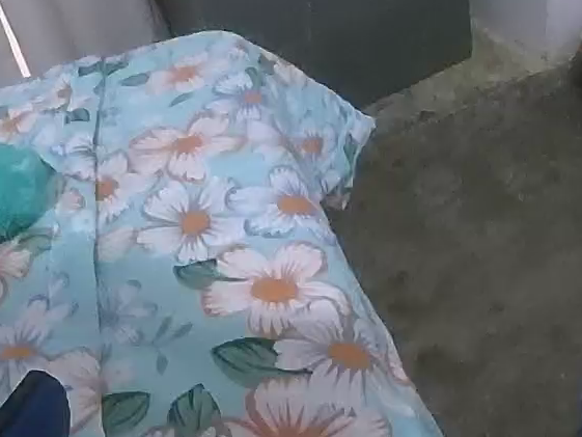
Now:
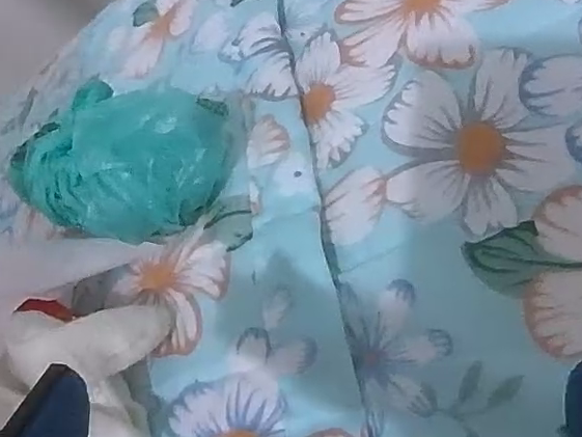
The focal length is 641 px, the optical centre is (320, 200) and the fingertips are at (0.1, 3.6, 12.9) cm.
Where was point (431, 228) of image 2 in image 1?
[158, 258]
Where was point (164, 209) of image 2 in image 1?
[2, 217]
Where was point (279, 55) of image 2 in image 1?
[88, 158]
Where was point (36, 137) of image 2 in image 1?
out of view
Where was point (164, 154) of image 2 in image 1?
[12, 184]
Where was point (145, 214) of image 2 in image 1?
out of view
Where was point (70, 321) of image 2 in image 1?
out of view
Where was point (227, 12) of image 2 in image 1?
[60, 126]
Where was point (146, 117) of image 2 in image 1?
[8, 159]
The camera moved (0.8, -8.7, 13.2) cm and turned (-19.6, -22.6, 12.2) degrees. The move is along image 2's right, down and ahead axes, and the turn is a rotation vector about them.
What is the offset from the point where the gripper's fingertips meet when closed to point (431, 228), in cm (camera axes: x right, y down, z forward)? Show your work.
In image 1: (158, 258)
Lens distortion: small
With the camera's turn undone = (158, 258) rotated by (19.6, 22.6, -12.2) degrees = (407, 41)
Shift in y = 41 - 228 = -187 px
Pixels from centre = 41 - 200 = -159 px
Depth = (focal length * move down - pixels from centre * move ahead) / shift = (641 * (-8.7) - (-159) * 13.2) / (-187) = (-5576.7 - (-2098.8)) / (-187) = -3477.9 / (-187) = 18.6 cm
Right of the camera = (x - centre x) * depth / focal length = (431 - 320) * 18.6 / 641 = 3.2 cm
Down from the camera = (y - centre y) * depth / focal length = (228 - 200) * 18.6 / 641 = 0.8 cm
From the fingertips = (right, down, depth) - fingertips = (3.2, 0.8, 18.6) - (0.1, 3.6, 12.9) = (3.1, -2.8, 5.7) cm
Between the fingers? no
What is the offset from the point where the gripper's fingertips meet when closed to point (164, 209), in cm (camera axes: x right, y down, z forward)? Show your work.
In image 1: (2, 217)
Lens distortion: too large to triangulate
Depth: about 22.3 cm
Right of the camera = (x - centre x) * depth / focal length = (164 - 320) * 22.3 / 641 = -5.4 cm
Down from the camera = (y - centre y) * depth / focal length = (209 - 200) * 22.3 / 641 = 0.3 cm
From the fingertips = (right, down, depth) - fingertips = (-5.4, 0.3, 22.3) - (0.1, 3.6, 12.9) = (-5.5, -3.3, 9.4) cm
Between the fingers? no
